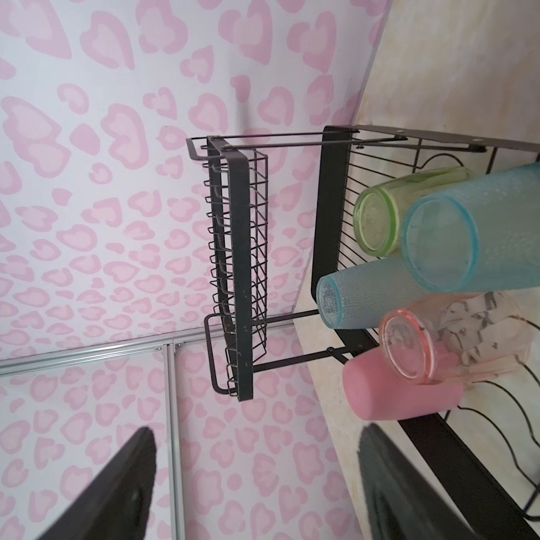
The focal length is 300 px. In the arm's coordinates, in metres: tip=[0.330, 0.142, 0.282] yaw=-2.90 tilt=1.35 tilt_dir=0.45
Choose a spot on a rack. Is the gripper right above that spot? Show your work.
Rack: pixel (518, 452)
Going straight down, the gripper lands: right of the image
Offset right in the image ~ -0.025 m
Offset up in the image ~ -0.188 m
Image right, in the arm's axes = (cos(yaw), sin(yaw)) = (cos(-2.90), sin(-2.90)) = (-0.971, -0.239)
Image up, in the arm's axes = (-sin(yaw), cos(yaw)) = (0.239, -0.971)
Move = offset right * image right + offset up * image up = -0.025 * (-0.971, -0.239) + (-0.188) * (0.239, -0.971) = (-0.021, 0.189) m
Target = tip + move = (0.330, 0.142) + (-0.021, 0.189) = (0.309, 0.331) m
Length of the move = sqrt((-0.021)**2 + 0.189**2) = 0.190 m
Lined up (within 0.02 m)? 0.190 >= 0.02, so no
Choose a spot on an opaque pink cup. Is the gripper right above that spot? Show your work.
Opaque pink cup: pixel (383, 398)
Going straight down, the gripper lands: right of the image
Offset right in the image ~ -0.093 m
Offset up in the image ~ -0.183 m
Image right, in the arm's axes = (cos(yaw), sin(yaw)) = (cos(-2.90), sin(-2.90)) = (-0.971, -0.239)
Image up, in the arm's axes = (-sin(yaw), cos(yaw)) = (0.239, -0.971)
Move = offset right * image right + offset up * image up = -0.093 * (-0.971, -0.239) + (-0.183) * (0.239, -0.971) = (0.047, 0.200) m
Target = tip + move = (0.330, 0.142) + (0.047, 0.200) = (0.377, 0.342) m
Length of the move = sqrt(0.047**2 + 0.200**2) = 0.205 m
Lined up (within 0.02 m)? 0.205 >= 0.02, so no
